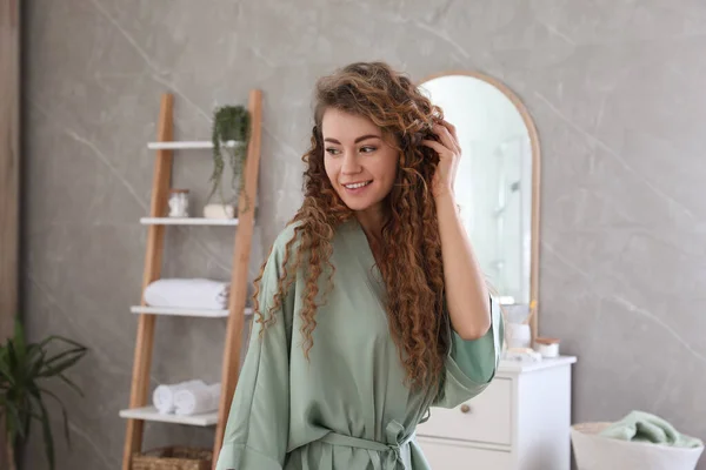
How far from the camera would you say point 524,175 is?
11.9 feet

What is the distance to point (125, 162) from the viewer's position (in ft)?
14.3

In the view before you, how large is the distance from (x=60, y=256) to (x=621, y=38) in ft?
9.08

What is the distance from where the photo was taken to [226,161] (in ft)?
13.4

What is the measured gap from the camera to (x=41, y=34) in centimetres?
457

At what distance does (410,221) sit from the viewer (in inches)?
59.3

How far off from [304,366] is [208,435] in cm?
287

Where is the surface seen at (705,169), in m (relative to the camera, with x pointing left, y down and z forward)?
(-1.29, -0.24, 3.38)

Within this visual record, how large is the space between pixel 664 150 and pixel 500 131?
0.62m

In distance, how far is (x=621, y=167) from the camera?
11.4 ft

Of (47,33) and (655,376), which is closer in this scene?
(655,376)

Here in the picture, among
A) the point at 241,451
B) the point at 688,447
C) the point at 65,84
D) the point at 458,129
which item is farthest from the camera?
the point at 65,84

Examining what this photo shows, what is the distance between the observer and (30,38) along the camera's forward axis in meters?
4.59

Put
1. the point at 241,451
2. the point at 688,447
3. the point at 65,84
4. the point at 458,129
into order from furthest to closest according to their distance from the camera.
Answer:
the point at 65,84, the point at 458,129, the point at 688,447, the point at 241,451

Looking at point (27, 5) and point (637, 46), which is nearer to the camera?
point (637, 46)

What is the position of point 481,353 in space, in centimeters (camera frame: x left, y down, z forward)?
(-21, 19, 147)

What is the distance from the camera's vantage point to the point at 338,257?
1.49 meters

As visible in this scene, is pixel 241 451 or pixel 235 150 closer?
pixel 241 451

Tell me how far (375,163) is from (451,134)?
0.49 ft

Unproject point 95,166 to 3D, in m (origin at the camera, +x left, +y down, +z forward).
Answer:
(1.23, -0.33, 4.43)

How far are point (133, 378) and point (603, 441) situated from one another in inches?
80.4

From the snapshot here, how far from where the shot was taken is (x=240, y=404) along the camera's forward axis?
4.69 ft

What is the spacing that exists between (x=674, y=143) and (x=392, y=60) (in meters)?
1.19
